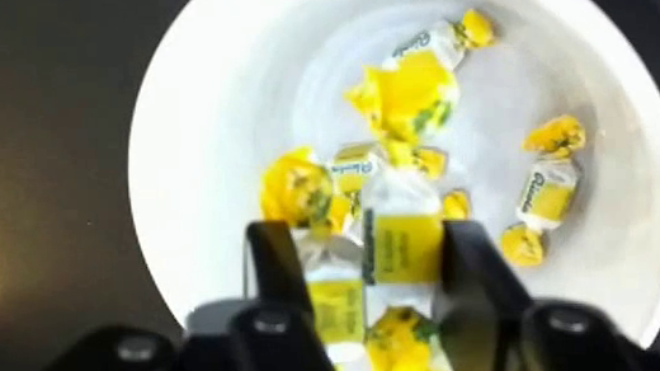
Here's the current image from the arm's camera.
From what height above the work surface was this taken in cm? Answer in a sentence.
The camera is at 31.7 cm.
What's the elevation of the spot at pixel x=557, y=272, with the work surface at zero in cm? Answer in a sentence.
It's 2.7 cm up.
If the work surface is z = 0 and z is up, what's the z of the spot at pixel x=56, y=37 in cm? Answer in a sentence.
Its height is 0.0 cm.
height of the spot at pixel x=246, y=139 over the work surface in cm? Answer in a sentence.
Its height is 2.7 cm.
